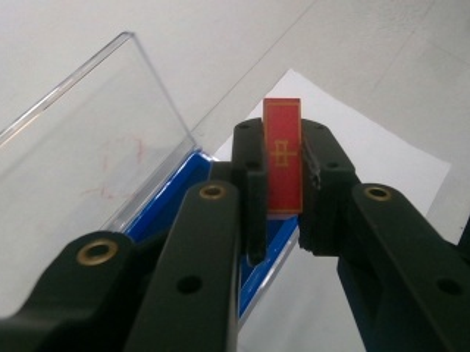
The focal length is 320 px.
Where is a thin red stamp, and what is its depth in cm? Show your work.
Position in the image: (282, 156)
Endpoints: (281, 98), (285, 215)
Span in the image = √((285 - 281)² + (215 - 98)²) = 117 px
Physical span ≈ 3.9 cm
Distance from the camera = focal length × physical span / span in the image = 320 × 3.9 / 117 = 10.7 cm
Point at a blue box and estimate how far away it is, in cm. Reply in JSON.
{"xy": [171, 194], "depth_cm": 19.6}
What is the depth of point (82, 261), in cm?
6.0
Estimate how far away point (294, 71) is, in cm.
26.3
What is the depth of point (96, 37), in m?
0.256
